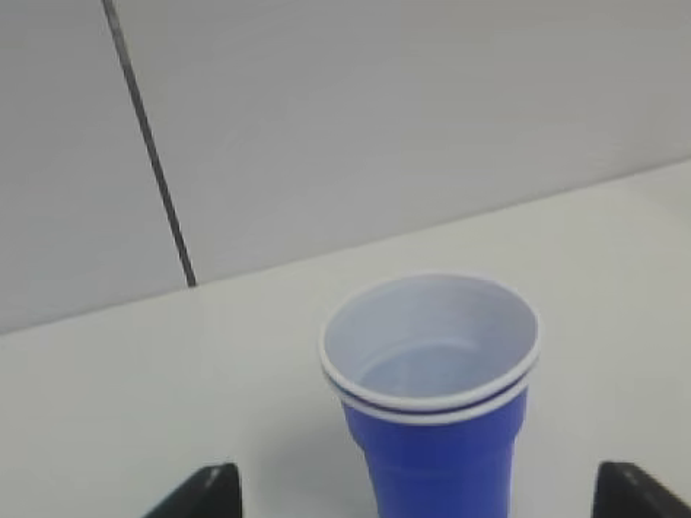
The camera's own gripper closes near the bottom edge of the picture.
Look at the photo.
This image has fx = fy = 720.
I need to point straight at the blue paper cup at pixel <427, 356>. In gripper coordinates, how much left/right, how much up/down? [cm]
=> Right 0.7 cm and down 3.5 cm
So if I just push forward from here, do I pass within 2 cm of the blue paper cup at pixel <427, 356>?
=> No
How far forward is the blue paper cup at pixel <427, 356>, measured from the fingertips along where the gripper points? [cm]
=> 14.7 cm
